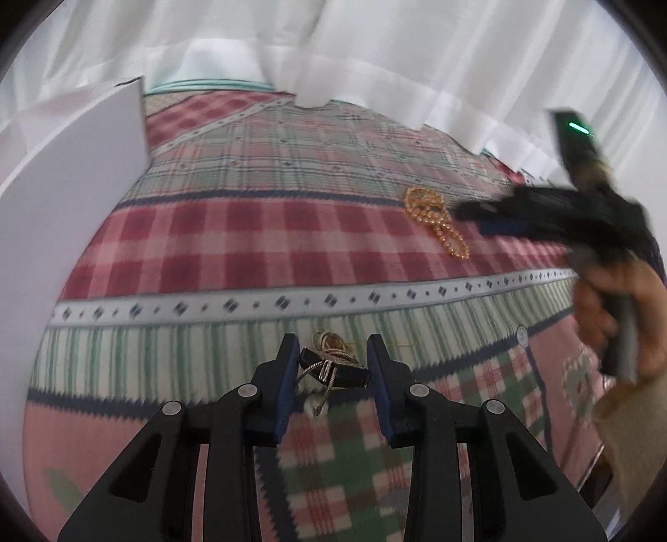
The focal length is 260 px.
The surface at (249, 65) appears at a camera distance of 324 mm.
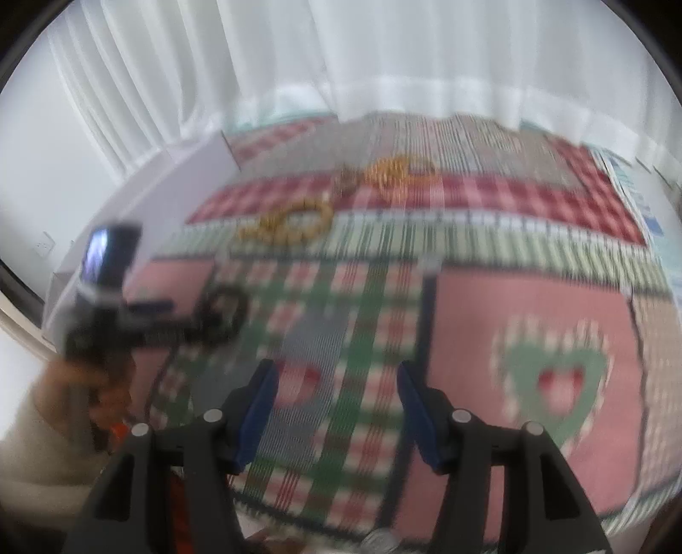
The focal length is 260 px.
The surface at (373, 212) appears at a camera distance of 289 mm.
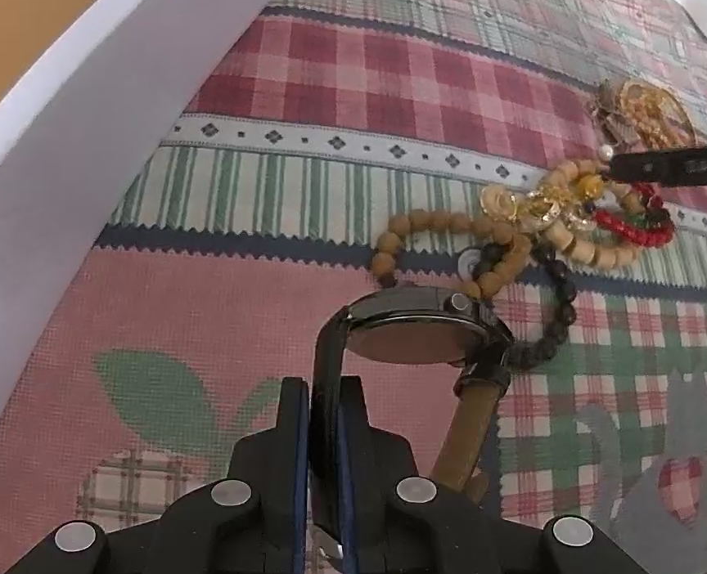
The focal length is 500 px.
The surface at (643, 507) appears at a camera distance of 236 mm.
